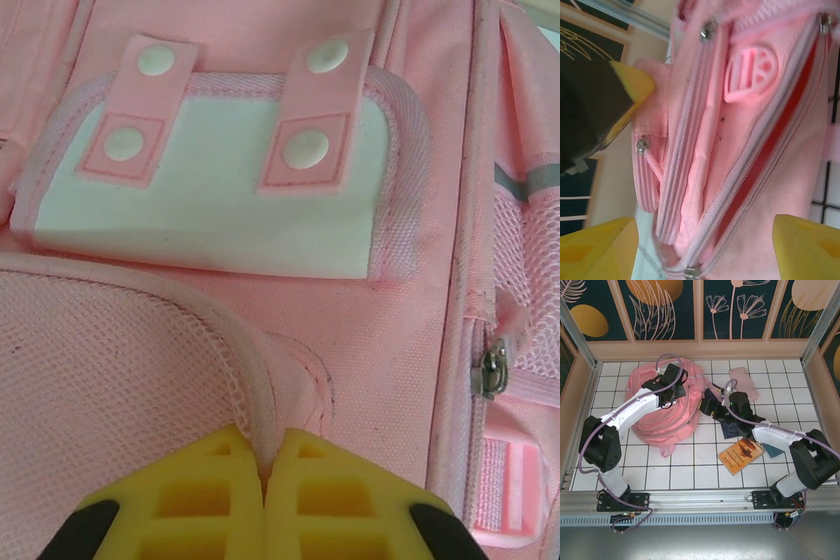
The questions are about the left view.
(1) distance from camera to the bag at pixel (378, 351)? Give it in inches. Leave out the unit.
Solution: 4.8
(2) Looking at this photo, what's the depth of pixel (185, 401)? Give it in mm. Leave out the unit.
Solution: 96
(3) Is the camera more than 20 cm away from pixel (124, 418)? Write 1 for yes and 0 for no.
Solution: 0
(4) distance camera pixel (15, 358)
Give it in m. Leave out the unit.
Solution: 0.104
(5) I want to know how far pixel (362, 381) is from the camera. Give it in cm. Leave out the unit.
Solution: 12.2
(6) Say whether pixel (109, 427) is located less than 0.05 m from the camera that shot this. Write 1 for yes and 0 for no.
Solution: 0
